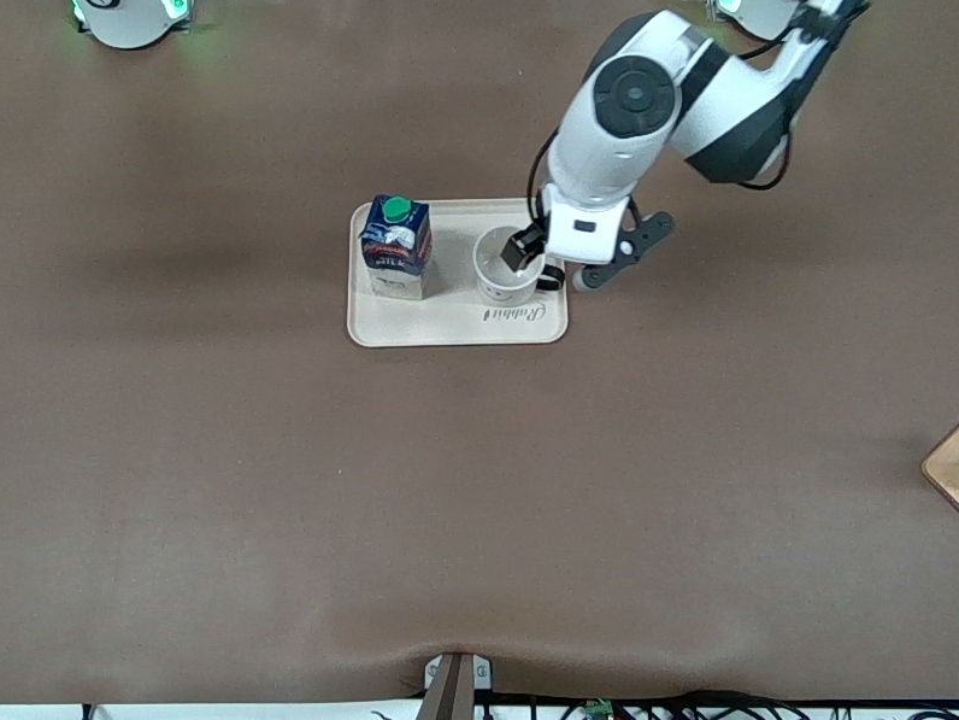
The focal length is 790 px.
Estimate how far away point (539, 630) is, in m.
0.959
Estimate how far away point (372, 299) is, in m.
1.123
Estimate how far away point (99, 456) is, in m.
1.060
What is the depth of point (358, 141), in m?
1.217
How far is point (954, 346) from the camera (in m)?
1.088
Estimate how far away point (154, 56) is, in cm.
128.4
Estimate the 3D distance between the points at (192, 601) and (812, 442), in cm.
82.2
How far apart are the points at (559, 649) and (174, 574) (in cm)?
48.8
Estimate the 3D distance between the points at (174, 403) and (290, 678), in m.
0.384
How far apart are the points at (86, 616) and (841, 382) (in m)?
1.023
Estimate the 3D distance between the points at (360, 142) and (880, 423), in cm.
82.9
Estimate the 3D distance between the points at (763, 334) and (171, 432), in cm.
81.7
